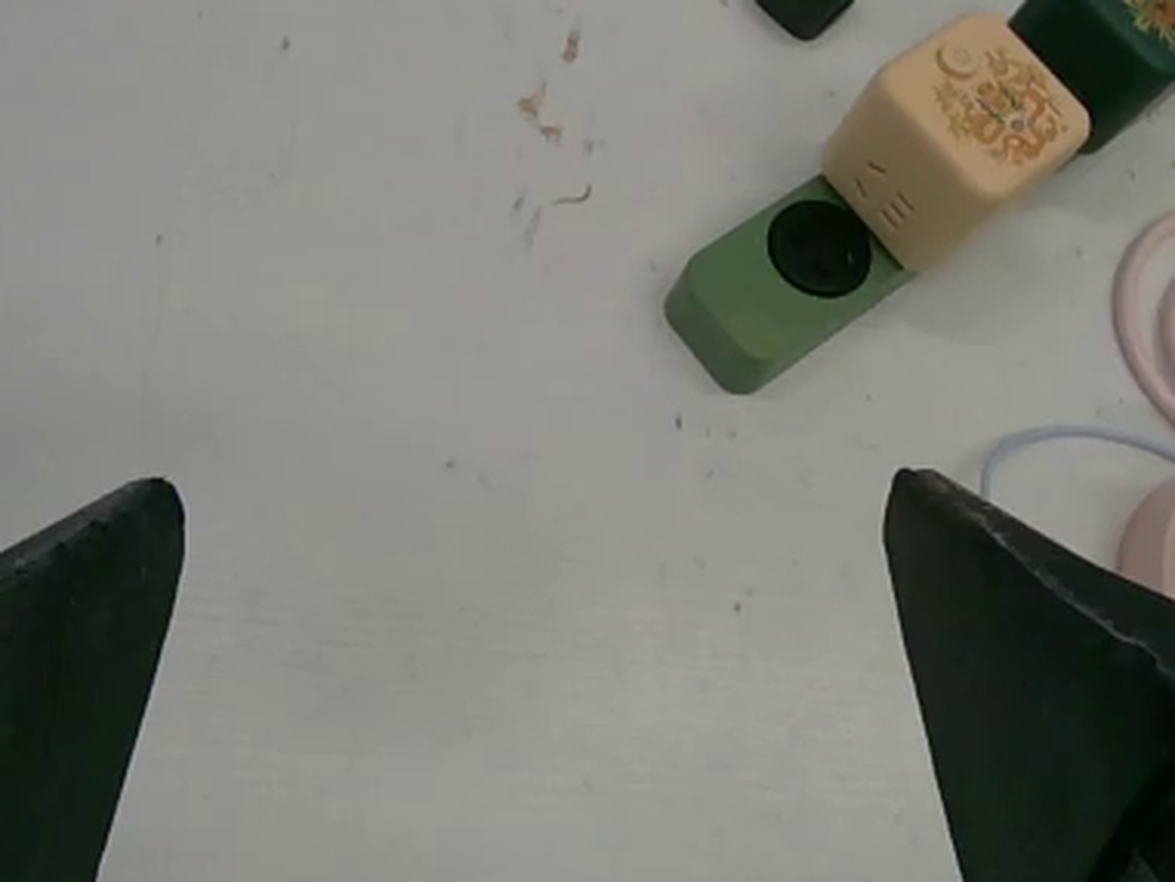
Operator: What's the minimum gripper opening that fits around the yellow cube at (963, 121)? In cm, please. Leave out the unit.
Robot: 7.4
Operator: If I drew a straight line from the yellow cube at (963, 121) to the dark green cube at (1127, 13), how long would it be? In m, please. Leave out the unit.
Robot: 0.085
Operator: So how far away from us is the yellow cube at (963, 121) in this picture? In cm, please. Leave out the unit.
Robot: 36.9
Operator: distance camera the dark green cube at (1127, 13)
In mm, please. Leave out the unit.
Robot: 403
